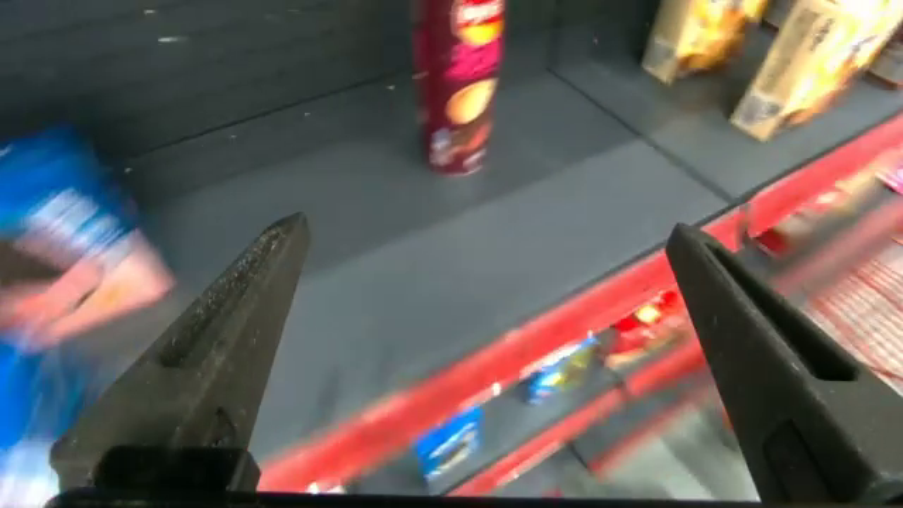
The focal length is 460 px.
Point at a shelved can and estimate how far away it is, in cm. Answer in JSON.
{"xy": [459, 28], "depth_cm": 34.8}
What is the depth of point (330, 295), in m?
0.361
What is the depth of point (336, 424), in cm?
29.9
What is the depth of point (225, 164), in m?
0.425
